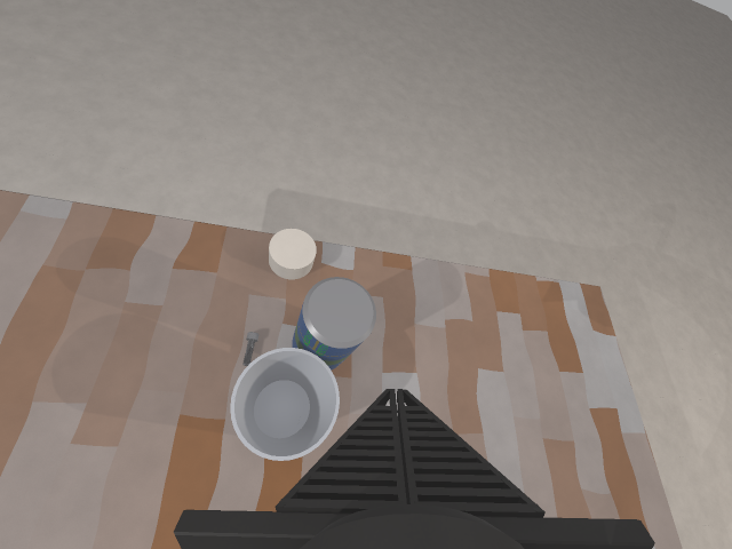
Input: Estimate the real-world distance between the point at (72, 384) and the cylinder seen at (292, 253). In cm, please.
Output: About 24.5 centimeters
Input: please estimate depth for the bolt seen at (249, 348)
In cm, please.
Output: About 37.0 centimeters
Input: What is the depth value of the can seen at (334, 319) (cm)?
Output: About 29.0 centimeters
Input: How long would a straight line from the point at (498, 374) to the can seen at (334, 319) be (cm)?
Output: About 27.1 centimeters
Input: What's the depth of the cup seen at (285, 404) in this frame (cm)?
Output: About 36.0 centimeters
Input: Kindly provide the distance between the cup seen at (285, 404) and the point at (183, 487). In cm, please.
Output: About 11.1 centimeters
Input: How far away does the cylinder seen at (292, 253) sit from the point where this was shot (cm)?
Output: About 40.8 centimeters
